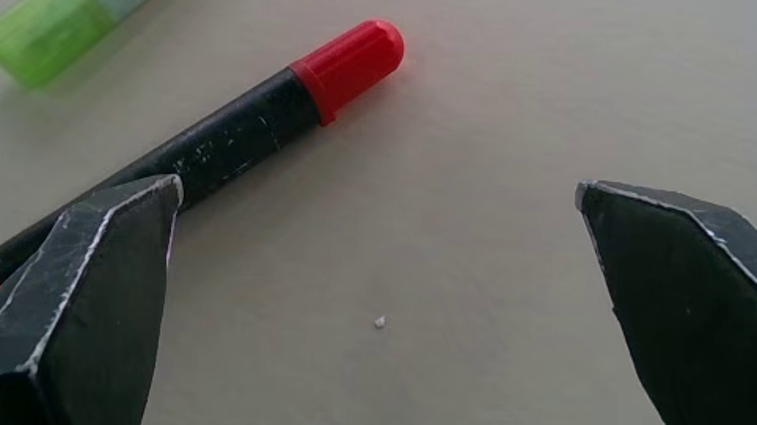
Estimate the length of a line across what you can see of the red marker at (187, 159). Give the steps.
Real size ≈ 1.8 cm
Edge pixels: (174, 138), (209, 194)
Size in the image = sqrt((209 - 174)^2 + (194 - 138)^2) = 66 px
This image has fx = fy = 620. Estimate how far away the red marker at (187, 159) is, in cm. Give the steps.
Depth = focal length * real size / size in the image = 620 * 1.8 / 66 = 16.9 cm
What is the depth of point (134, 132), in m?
0.176
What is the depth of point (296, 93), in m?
0.168
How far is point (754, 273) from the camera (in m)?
0.065
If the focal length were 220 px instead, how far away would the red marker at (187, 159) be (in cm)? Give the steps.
Depth = focal length * real size / size in the image = 220 * 1.8 / 66 = 6.0 cm
